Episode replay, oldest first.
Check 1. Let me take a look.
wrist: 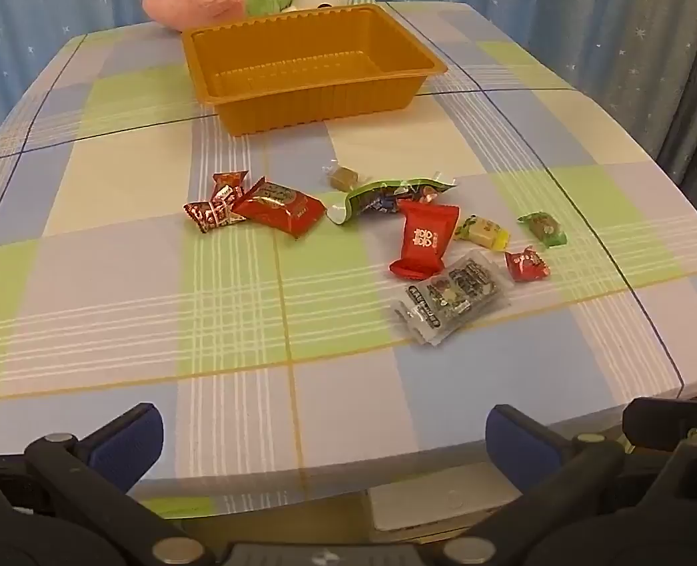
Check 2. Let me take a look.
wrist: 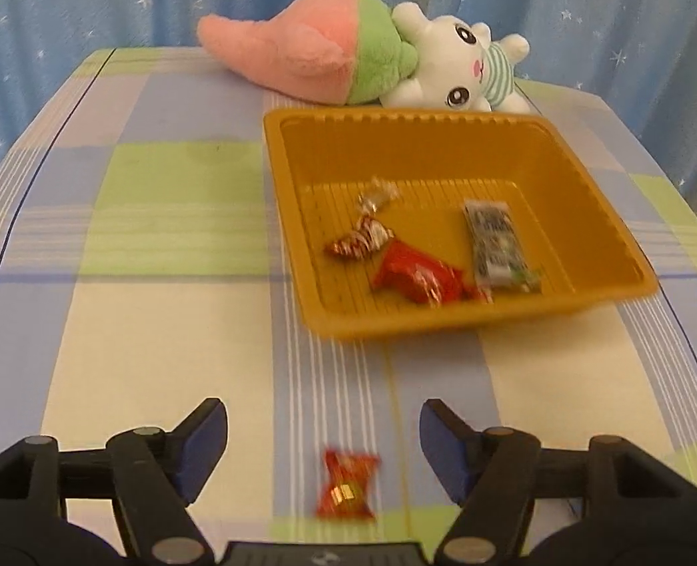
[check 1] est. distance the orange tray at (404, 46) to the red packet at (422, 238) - 31.9 centimeters
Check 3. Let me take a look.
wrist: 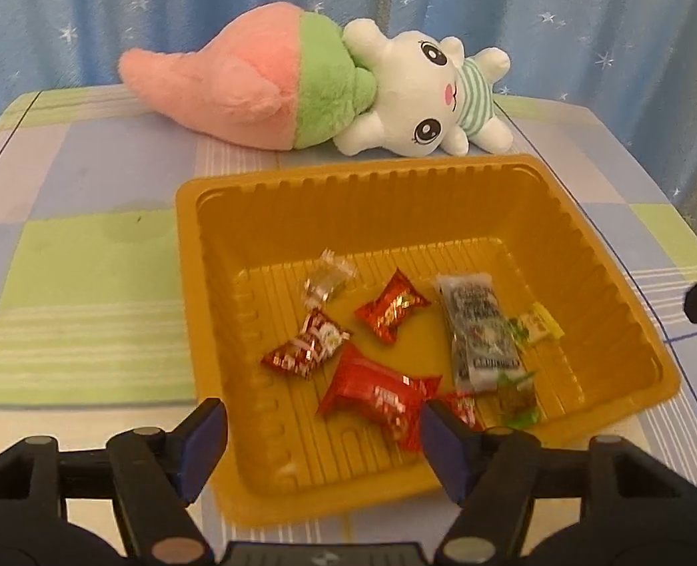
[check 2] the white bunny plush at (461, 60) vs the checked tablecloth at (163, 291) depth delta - 15.6 centimeters
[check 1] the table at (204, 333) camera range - 34.7 centimeters
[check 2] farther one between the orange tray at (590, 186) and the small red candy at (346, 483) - The orange tray
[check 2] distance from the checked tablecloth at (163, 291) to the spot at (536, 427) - 27.9 centimeters
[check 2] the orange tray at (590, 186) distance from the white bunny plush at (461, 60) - 21.1 centimeters
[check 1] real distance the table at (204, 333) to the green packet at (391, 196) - 19.1 centimeters
